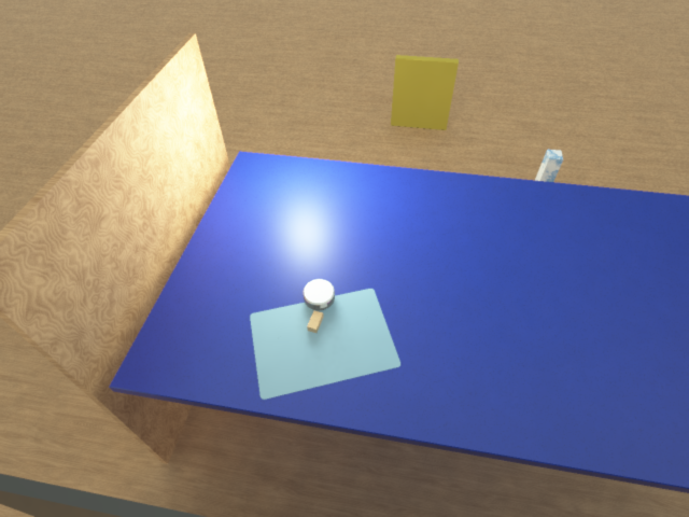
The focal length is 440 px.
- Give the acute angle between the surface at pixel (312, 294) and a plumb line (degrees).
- About 89°.
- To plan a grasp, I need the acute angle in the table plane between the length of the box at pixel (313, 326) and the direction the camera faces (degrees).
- About 18°.
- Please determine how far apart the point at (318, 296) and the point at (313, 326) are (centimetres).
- About 8.6 centimeters.
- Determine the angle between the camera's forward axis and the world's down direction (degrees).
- About 41°.
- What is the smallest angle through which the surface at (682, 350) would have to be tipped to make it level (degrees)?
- About 0°.
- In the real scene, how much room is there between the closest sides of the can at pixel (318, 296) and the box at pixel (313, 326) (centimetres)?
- About 1.1 centimeters.
